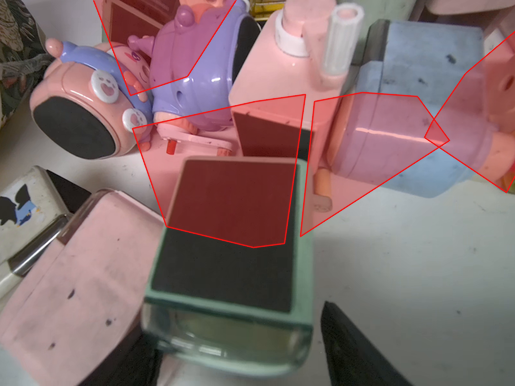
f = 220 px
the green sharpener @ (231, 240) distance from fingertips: 4.5 cm.
